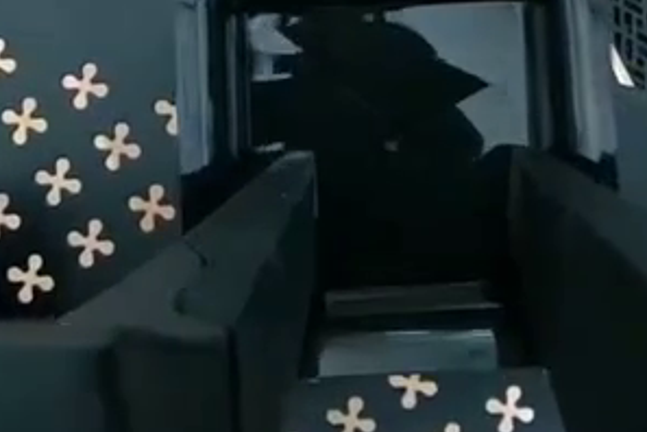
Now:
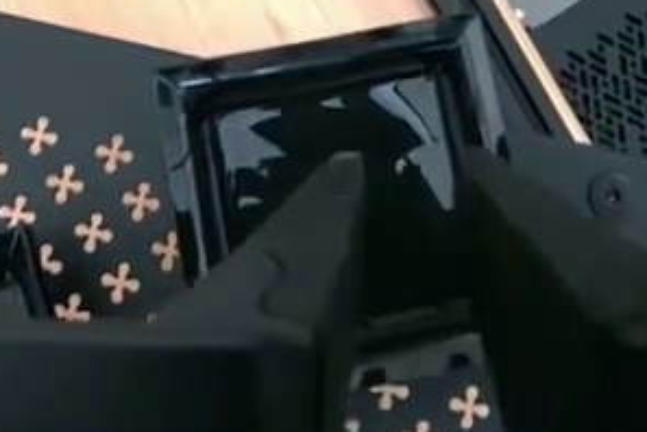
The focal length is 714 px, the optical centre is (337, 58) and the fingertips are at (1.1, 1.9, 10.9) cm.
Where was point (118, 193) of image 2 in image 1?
[90, 135]
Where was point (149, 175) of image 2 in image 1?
[128, 115]
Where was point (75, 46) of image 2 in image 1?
out of view
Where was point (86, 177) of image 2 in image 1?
[50, 114]
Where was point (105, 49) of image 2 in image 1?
out of view
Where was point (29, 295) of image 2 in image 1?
out of view
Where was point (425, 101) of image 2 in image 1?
[507, 26]
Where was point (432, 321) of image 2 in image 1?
[467, 303]
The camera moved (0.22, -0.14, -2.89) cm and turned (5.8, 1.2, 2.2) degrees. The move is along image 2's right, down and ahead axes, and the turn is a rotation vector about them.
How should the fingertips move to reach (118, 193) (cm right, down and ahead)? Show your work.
Match in image 1: (90, 135)
Lens distortion: small
Corrected for the turn = (90, 135) rotated by (-5.8, -1.2, -2.2) degrees = (73, 220)
Disparity in x = 73 - 118 = -45 px
Pixels from centre = 73 - 337 = -264 px
Depth = (focal length · move right - pixels from centre · move ahead) / disparity = (714 · 0.22 - (-264) · (-2.89)) / (-45) = (157.08 - 762.96) / (-45) = -605.88 / (-45) = 13.5 cm
Right of the camera = (x - centre x) · depth / focal length = (118 - 337) · 13.5 / 714 = -4.1 cm
Down from the camera = (y - centre y) · depth / focal length = (193 - 58) · 13.5 / 714 = 2.6 cm
Offset = (right, down, depth) - fingertips = (-4.1, 2.6, 13.5) - (1.1, 1.9, 10.9) = (-5.2, 0.7, 2.6) cm
Between the fingers? no
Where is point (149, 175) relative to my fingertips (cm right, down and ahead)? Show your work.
Match in image 1: (128, 115)
Lens distortion: small
Corrected for the turn = (128, 115) rotated by (-5.8, -1.2, -2.2) degrees = (112, 198)
Disparity in x = 112 - 149 = -37 px
Pixels from centre = 112 - 337 = -225 px
Depth = (focal length · move right - pixels from centre · move ahead) / disparity = (714 · 0.22 - (-225) · (-2.89)) / (-37) = (157.08 - 650.25) / (-37) = -493.17 / (-37) = 13.3 cm
Right of the camera = (x - centre x) · depth / focal length = (149 - 337) · 13.3 / 714 = -3.5 cm
Down from the camera = (y - centre y) · depth / focal length = (175 - 58) · 13.3 / 714 = 2.2 cm
Offset = (right, down, depth) - fingertips = (-3.5, 2.2, 13.3) - (1.1, 1.9, 10.9) = (-4.6, 0.3, 2.4) cm
Between the fingers? no
